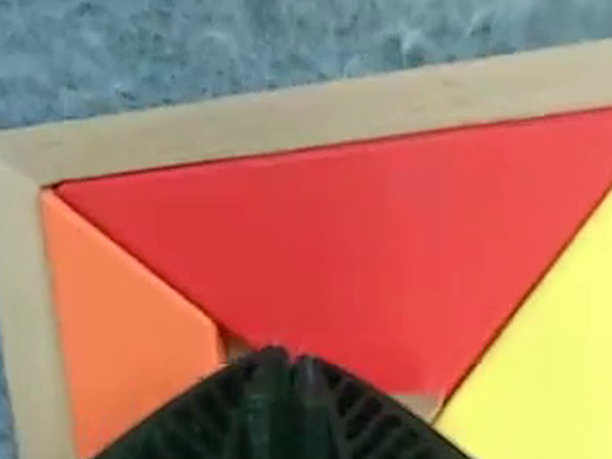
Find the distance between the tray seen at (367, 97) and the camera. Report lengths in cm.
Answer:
14.1cm.
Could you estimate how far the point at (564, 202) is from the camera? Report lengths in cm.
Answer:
It's 13.3cm away.
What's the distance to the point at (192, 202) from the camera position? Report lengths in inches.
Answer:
The depth is 5.6in.
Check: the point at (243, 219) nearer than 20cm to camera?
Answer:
yes
